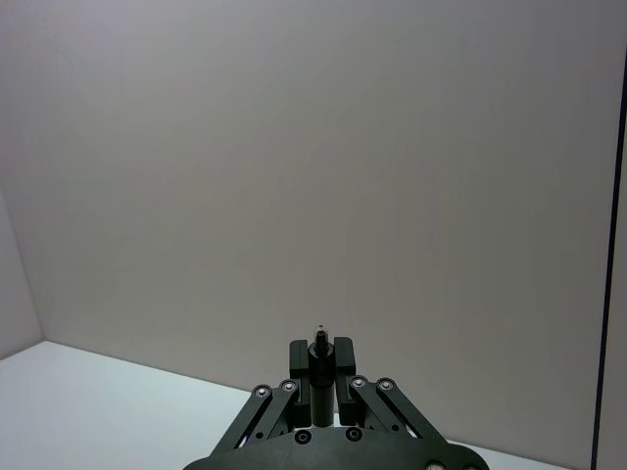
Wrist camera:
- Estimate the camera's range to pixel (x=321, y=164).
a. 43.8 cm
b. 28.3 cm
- a
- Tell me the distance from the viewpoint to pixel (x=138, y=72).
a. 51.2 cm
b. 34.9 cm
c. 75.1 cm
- a
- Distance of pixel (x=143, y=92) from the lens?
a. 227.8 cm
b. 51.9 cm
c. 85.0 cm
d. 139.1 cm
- b
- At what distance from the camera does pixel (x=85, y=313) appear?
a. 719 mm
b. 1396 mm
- a
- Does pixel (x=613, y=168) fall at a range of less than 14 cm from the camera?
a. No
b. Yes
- a
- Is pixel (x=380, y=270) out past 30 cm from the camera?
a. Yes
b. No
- a
